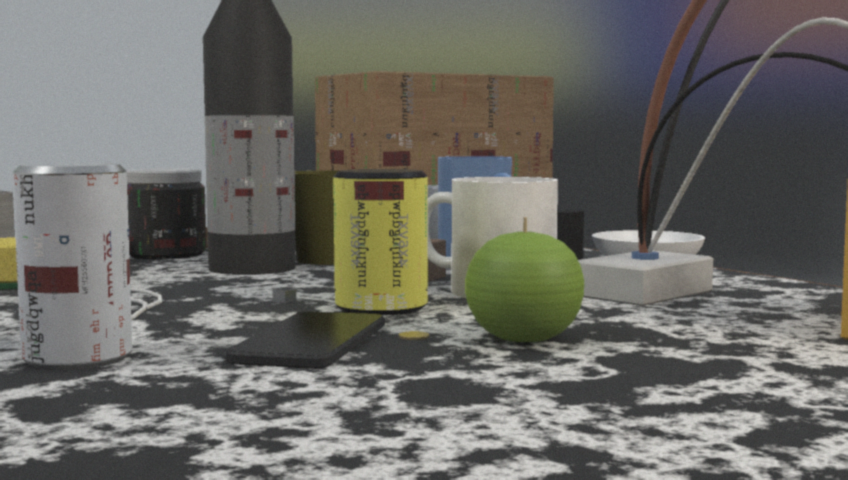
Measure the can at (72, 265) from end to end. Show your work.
True size ≈ 12.3 cm
Edge pixels: (69, 163), (76, 369)
Size in the image = √((76 − 69)² + (369 − 163)²) = 206 px
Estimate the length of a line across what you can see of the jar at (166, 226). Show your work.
True size ≈ 9.9 cm
Edge pixels: (165, 168), (168, 259)
Size in the image = √((168 − 165)² + (259 − 168)²) = 91 px
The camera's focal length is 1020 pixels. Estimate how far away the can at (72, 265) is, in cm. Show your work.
Depth = focal length × true size ÷ size in the image = 1020 × 12.3 ÷ 206 = 60.9 cm
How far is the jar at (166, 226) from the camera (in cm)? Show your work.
Depth = focal length × true size ÷ size in the image = 1020 × 9.9 ÷ 91 = 111.0 cm
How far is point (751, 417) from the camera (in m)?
0.514
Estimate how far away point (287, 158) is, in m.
1.016
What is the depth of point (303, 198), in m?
1.061
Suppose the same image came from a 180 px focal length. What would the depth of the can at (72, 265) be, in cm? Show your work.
Depth = focal length × true size ÷ size in the image = 180 × 12.3 ÷ 206 = 10.7 cm
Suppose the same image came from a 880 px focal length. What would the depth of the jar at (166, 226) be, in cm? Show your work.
Depth = focal length × true size ÷ size in the image = 880 × 9.9 ÷ 91 = 95.7 cm
